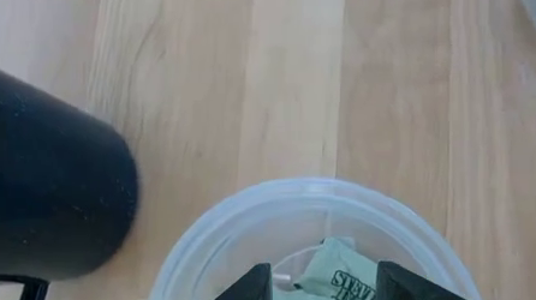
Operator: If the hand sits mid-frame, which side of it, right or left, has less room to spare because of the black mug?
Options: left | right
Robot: left
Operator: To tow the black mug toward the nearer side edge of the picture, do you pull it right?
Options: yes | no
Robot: no
